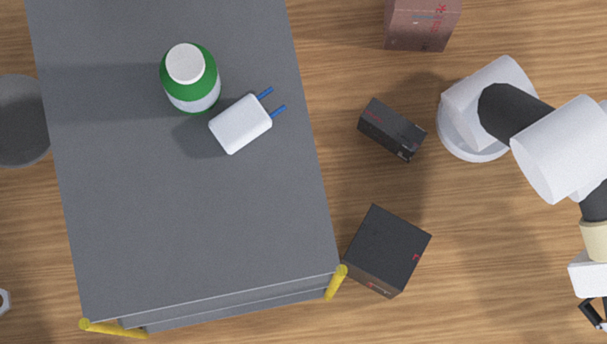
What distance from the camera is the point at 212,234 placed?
1233 mm

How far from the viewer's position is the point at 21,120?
1750 millimetres

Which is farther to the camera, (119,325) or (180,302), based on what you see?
(119,325)

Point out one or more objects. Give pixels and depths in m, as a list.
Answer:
- bottle [190,78]: 1.137 m

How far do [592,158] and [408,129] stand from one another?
0.990 ft

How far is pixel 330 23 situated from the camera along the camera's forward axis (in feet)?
5.813

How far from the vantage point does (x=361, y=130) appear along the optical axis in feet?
5.727

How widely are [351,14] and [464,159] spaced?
223mm

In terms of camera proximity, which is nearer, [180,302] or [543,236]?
[180,302]

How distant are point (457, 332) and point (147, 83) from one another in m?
0.629

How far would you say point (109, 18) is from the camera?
125.6cm

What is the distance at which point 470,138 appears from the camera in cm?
162.7

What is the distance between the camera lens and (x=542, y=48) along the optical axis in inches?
69.67

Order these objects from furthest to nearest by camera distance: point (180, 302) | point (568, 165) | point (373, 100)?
point (373, 100), point (568, 165), point (180, 302)

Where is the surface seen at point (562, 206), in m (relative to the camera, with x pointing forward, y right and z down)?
(1.745, 0.310, 0.041)

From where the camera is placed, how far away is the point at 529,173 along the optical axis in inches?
57.23

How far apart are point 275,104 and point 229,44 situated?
6.6cm

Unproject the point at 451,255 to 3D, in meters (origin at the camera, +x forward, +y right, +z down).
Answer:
(1.736, 0.176, 0.099)
